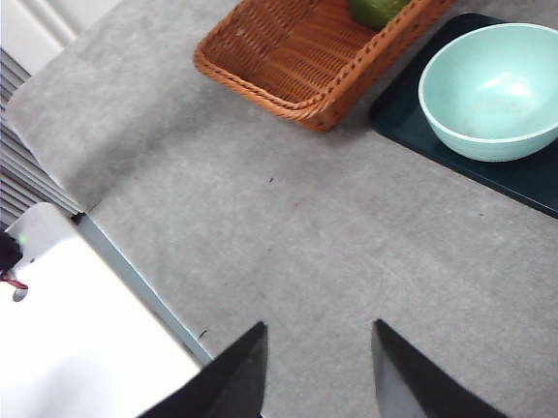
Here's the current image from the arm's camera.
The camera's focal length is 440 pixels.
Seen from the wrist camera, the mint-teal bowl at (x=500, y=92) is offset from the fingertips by 157 mm to the right.
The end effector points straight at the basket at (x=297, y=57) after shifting 22 mm to the left and 76 mm up.
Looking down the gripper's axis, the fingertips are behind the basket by 423 mm.
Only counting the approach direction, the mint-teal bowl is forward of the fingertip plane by 291 mm.
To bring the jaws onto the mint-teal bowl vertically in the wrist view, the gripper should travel 47 mm up.
